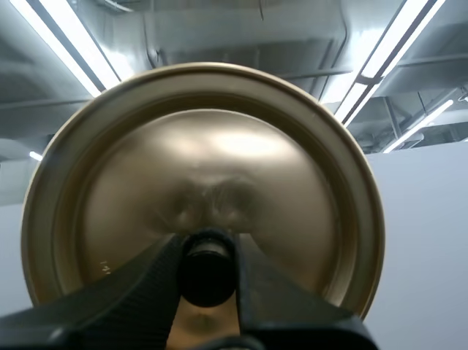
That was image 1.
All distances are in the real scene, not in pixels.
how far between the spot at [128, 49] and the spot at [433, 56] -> ~2.55 meters.
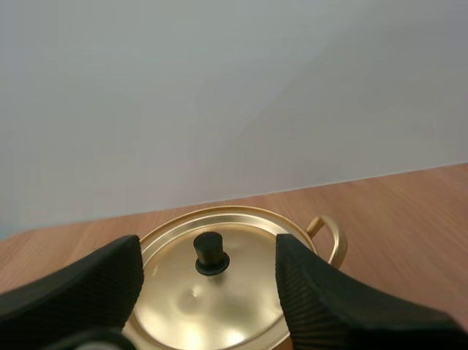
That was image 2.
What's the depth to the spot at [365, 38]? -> ~0.36 meters.
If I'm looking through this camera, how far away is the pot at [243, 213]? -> ~0.29 meters.
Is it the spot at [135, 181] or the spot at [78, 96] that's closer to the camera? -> The spot at [78, 96].
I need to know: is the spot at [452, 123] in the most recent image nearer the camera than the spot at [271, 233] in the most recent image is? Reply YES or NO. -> NO.
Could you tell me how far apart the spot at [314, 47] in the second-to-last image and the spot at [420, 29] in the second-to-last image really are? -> ~0.76 meters.
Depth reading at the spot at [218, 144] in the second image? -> ~0.41 meters.
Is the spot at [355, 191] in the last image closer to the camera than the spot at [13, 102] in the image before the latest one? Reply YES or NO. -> YES.
